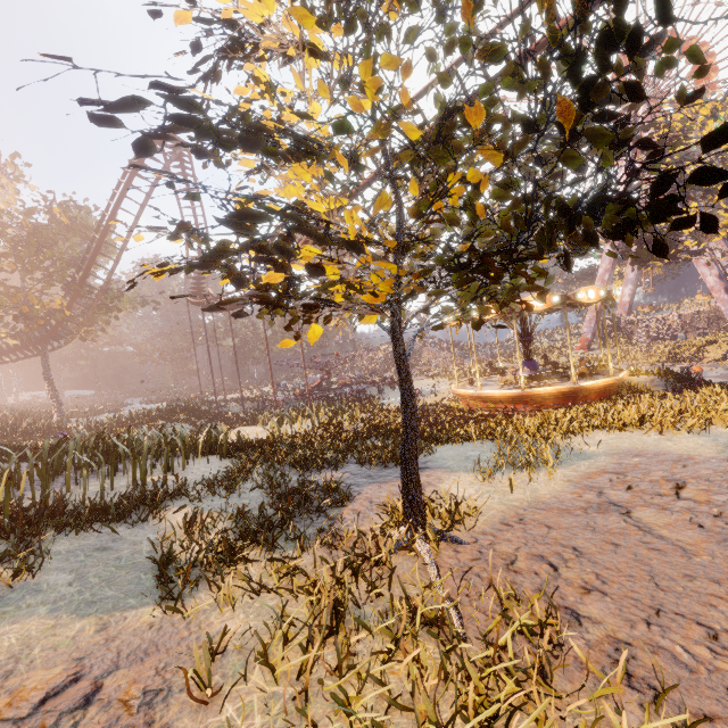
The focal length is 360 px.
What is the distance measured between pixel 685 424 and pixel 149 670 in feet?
33.4

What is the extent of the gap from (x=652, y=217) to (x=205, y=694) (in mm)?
4675

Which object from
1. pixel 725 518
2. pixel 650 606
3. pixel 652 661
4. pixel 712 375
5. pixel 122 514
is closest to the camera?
pixel 652 661

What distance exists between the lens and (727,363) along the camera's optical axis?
24859 millimetres

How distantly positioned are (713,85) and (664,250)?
55.6 m

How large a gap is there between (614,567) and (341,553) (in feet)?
9.78

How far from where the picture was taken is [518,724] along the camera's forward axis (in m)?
2.27

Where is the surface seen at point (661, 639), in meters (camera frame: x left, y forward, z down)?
(-2.31, 2.83, 2.14)

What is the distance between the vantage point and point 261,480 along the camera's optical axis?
7742 mm

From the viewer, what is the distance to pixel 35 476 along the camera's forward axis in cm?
945

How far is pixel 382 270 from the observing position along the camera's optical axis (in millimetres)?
2986

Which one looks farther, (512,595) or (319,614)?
(512,595)

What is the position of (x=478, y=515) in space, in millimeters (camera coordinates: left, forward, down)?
(-1500, 4777, 1993)

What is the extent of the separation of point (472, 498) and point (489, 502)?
283 mm

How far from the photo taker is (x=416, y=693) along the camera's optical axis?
252 centimetres

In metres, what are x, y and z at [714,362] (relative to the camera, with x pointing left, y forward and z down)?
(-25.56, 26.52, -0.12)

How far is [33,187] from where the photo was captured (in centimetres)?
3238

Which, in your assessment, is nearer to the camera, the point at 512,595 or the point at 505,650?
the point at 505,650

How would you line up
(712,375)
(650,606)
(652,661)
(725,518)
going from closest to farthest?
(652,661), (650,606), (725,518), (712,375)

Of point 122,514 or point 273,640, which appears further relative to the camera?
point 122,514

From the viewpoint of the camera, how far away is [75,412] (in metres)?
40.4

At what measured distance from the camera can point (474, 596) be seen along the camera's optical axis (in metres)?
3.54

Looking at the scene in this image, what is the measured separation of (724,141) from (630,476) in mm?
5299
